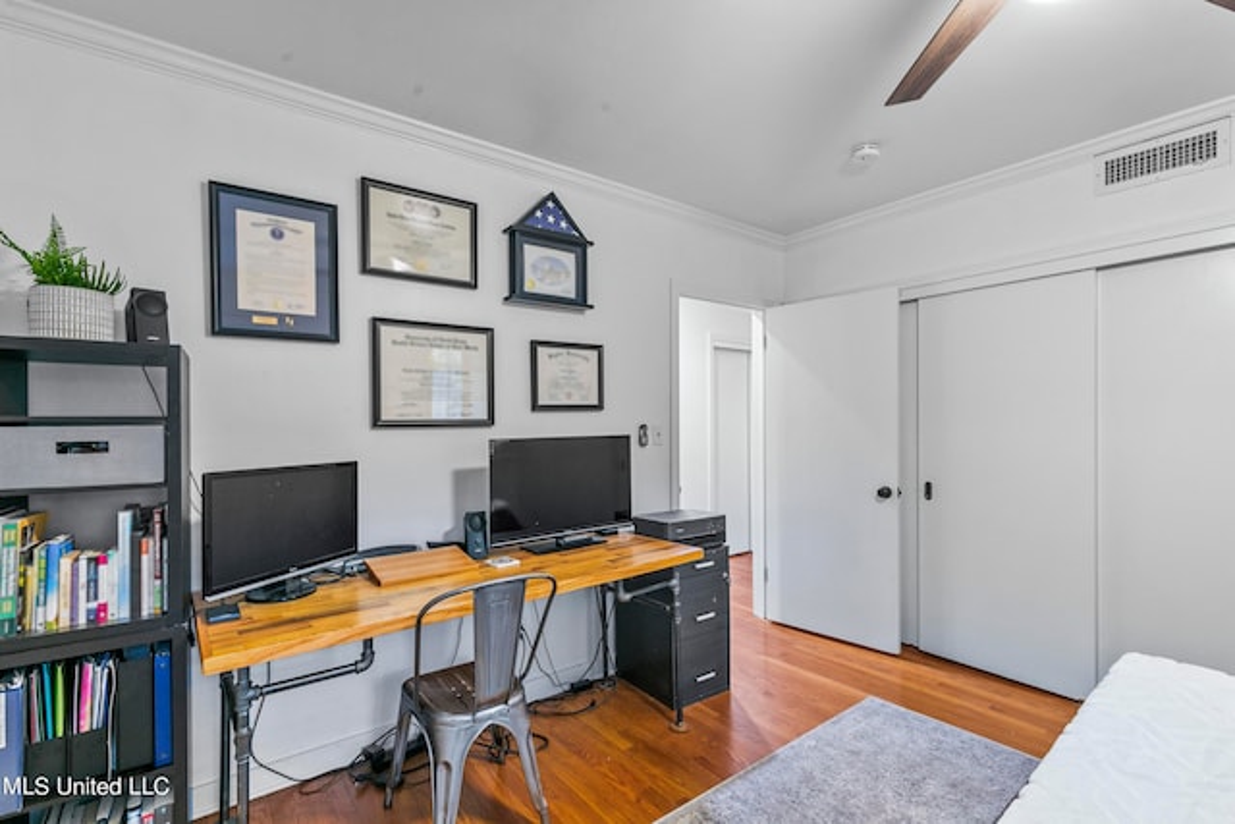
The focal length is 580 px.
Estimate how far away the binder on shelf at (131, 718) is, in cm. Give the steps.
Edges: (136, 647), (136, 770)
Real span ≈ 34.7 cm
Span in pixels = 770 - 647 = 123 px
Distance = focal length * real span / span in pixels = 580 * 34.7 / 123 = 163.6 cm
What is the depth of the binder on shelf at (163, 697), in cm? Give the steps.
Edges: (162, 643), (163, 765)
Real span ≈ 35.0 cm
Span in pixels = sqrt((163 - 162)^2 + (765 - 643)^2) = 122 px
Distance = focal length * real span / span in pixels = 580 * 35.0 / 122 = 166.4 cm
